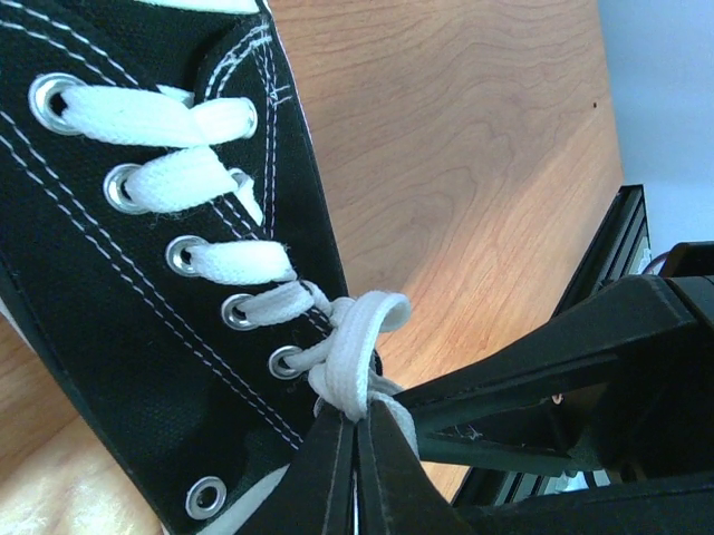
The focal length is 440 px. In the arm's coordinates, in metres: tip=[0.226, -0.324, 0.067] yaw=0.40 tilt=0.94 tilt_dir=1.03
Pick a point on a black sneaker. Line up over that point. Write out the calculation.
Black sneaker: pixel (160, 181)
Spot straight below the gripper: (298, 410)
Gap right in the picture ≈ -0.039 m
Gap up in the picture ≈ 0.050 m
Picture right, in the arm's axes = (cos(yaw), sin(yaw)) = (cos(0.40), sin(0.40)) = (0.921, 0.389)
Picture up, in the arm's axes = (-sin(yaw), cos(yaw)) = (-0.389, 0.921)
Move = gap right · picture right + gap up · picture up = -0.039 · (0.921, 0.389) + 0.050 · (-0.389, 0.921) = (-0.055, 0.031) m
New position = tip + move = (0.226, -0.324) + (-0.055, 0.031) = (0.171, -0.293) m
Length of the move = √((-0.055)² + 0.031²) = 0.063 m
Lined up to begin with (within 0.02 m)? 0.063 ≥ 0.02, so no
